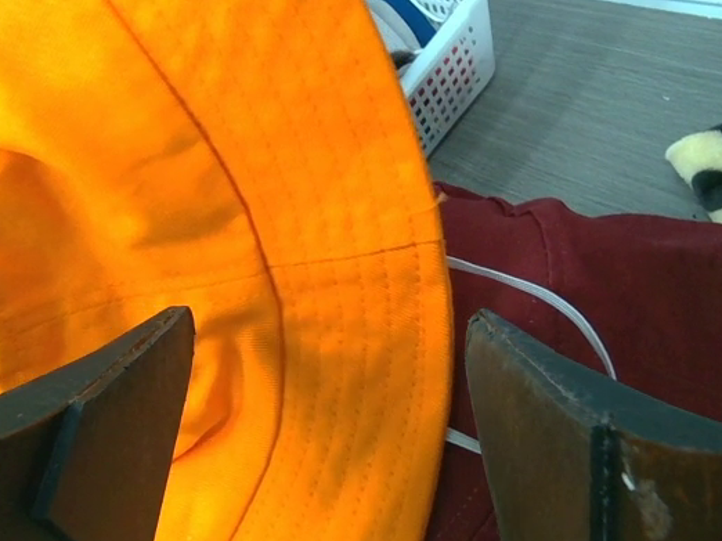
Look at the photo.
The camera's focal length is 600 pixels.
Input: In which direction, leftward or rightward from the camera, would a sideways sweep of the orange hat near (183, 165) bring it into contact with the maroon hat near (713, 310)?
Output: rightward
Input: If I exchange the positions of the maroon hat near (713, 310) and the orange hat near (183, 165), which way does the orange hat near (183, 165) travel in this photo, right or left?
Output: right
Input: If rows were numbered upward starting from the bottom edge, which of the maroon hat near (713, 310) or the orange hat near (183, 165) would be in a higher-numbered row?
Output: the orange hat
